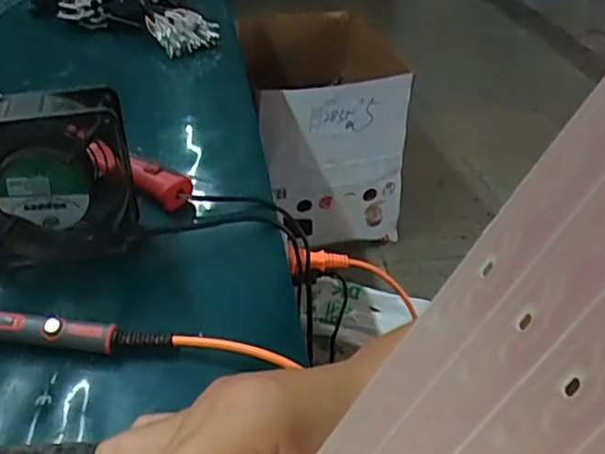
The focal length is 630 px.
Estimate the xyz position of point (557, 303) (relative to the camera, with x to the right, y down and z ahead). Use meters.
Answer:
(0.049, 0.015, 0.124)

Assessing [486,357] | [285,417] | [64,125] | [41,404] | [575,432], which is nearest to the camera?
[575,432]

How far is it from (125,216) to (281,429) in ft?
0.956

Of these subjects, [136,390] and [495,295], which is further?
[136,390]

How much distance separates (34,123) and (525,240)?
1.178 feet

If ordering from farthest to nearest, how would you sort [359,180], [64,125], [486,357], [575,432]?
[359,180] → [64,125] → [486,357] → [575,432]

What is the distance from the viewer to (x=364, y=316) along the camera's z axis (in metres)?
1.045

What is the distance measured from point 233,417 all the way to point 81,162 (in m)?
0.284

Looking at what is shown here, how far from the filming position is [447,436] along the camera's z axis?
139 mm

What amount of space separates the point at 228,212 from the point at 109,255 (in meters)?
0.102

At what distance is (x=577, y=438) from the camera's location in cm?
11.2

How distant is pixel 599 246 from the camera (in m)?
0.120

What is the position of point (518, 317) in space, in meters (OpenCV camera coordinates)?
(0.044, 0.019, 0.132)

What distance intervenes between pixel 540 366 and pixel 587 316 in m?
0.013

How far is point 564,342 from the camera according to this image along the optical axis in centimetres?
12.0

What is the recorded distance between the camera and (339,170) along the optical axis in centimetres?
149.1

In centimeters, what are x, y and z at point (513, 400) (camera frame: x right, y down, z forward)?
(4.1, 3.4, 12.6)

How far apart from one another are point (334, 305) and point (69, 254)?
0.693m

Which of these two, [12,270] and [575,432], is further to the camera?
[12,270]

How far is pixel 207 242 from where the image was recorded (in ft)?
1.563

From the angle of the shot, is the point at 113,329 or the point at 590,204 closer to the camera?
the point at 590,204

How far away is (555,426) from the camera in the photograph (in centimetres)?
11.6

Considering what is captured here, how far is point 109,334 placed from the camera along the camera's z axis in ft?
1.271
